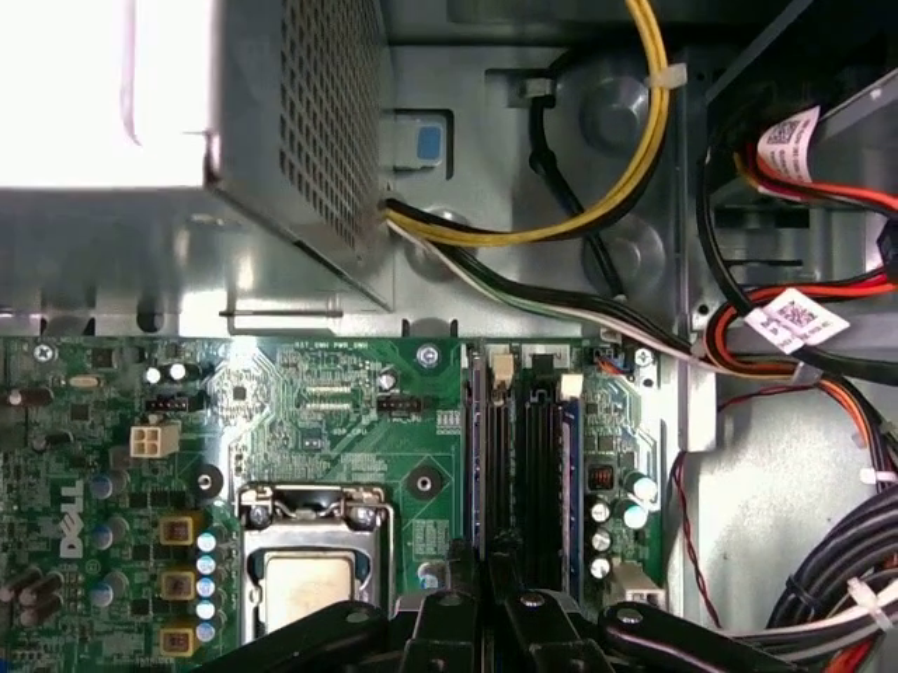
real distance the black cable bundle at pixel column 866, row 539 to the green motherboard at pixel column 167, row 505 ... 208 mm.
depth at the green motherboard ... 190 mm.
